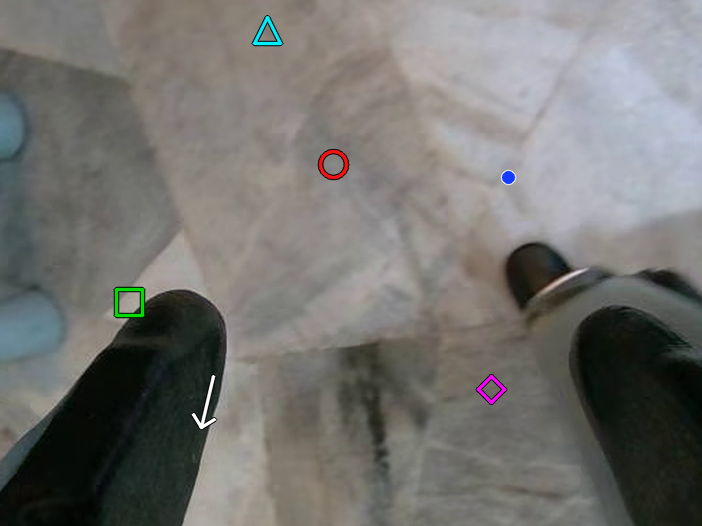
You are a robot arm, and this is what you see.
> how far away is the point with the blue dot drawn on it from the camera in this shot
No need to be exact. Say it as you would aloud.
sixty centimetres
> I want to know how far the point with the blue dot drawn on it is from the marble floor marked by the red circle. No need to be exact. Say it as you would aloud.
twenty centimetres
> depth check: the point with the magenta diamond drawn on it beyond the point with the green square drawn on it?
nope
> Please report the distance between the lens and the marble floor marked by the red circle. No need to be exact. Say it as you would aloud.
sixty-five centimetres
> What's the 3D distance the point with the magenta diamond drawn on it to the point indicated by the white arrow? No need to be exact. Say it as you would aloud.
fifty-nine centimetres
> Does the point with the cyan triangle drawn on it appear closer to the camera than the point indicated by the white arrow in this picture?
nope
